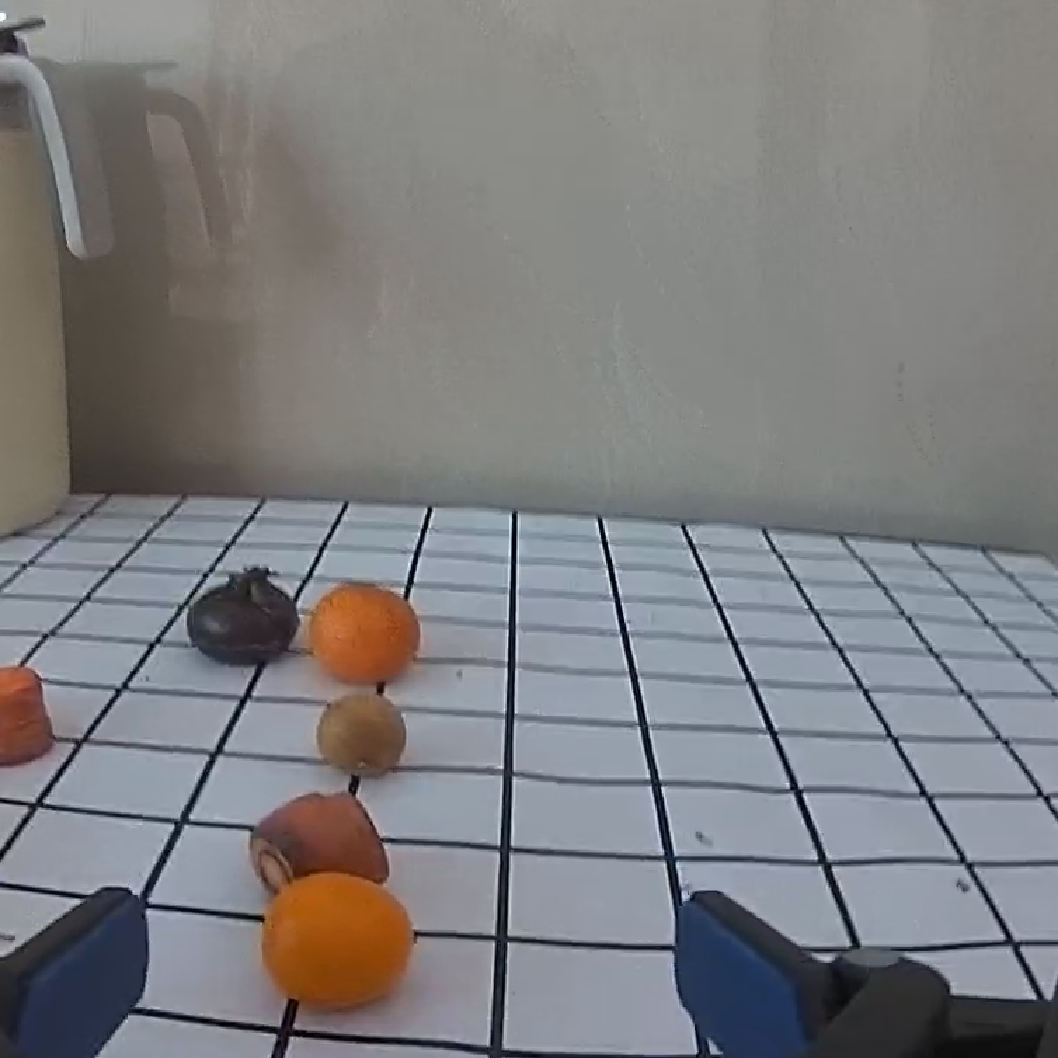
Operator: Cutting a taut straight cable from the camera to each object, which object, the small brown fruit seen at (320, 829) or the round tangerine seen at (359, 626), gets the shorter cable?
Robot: the small brown fruit
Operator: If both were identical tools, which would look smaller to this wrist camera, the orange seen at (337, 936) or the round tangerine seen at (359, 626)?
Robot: the round tangerine
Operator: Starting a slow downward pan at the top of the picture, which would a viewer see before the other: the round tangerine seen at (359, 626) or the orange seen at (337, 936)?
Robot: the round tangerine
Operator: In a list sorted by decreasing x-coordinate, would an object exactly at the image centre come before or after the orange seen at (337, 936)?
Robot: before
